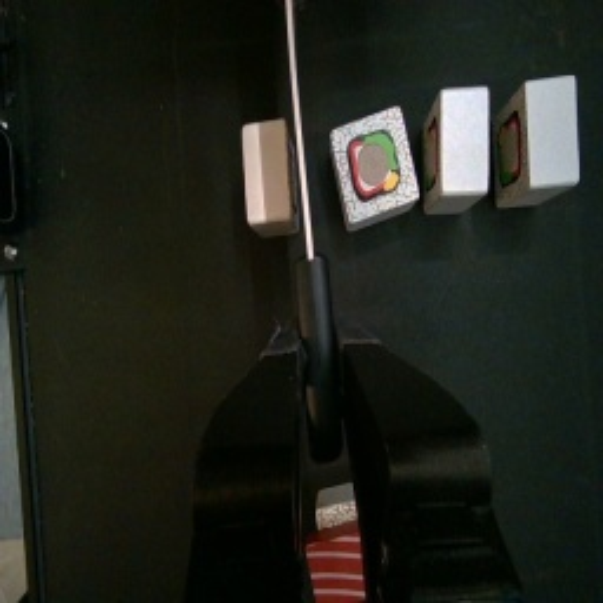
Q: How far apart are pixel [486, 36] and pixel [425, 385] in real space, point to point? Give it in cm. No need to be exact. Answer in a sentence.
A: That's roughly 18 cm.
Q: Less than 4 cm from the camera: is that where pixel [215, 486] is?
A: No
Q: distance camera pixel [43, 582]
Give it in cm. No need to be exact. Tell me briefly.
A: Roughly 22 cm from the viewpoint.
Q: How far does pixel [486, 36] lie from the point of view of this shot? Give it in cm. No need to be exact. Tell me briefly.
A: Roughly 20 cm.
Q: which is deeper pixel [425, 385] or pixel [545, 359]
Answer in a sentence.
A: I'd go with pixel [545, 359].
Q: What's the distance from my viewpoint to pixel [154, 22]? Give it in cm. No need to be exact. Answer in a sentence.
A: It's roughly 22 cm from the lens.
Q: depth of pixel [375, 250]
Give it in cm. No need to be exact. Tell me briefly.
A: 20 cm or so.
